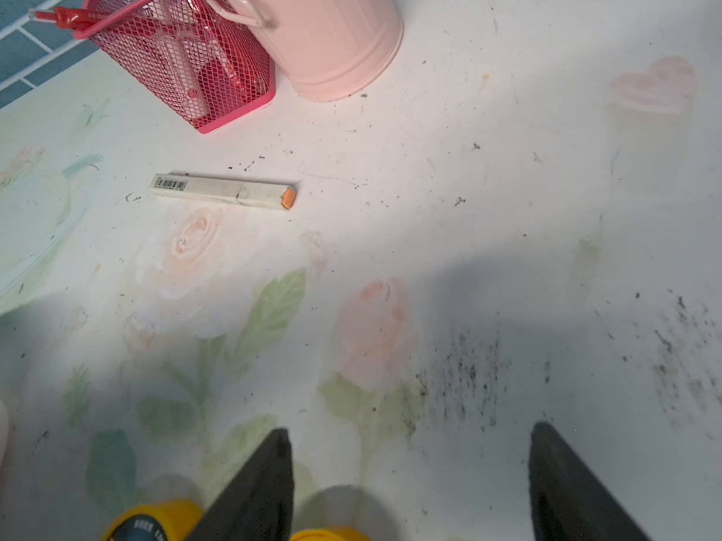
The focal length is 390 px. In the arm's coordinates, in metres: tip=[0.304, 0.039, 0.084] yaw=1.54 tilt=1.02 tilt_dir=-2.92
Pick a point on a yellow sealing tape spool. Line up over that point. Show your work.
Yellow sealing tape spool: at (150, 528)
Going straight down, the gripper lands at: (474, 447)
Offset right in the image ≈ -0.141 m
Offset up in the image ≈ -0.030 m
Image right, in the arm's axes = (cos(yaw), sin(yaw)) = (cos(1.54), sin(1.54)) = (0.031, 1.000)
Image up, in the arm's axes = (-sin(yaw), cos(yaw)) = (-1.000, 0.031)
Move = offset right × image right + offset up × image up = -0.141 × (0.031, 1.000) + (-0.030) × (-1.000, 0.031) = (0.026, -0.142) m
Goal = tip + move = (0.304, 0.039) + (0.026, -0.142) = (0.330, -0.103) m
Distance to move = √(0.026² + (-0.142)²) = 0.144 m
Lined up to begin with (within 0.02 m)? 0.144 ≥ 0.02, so no
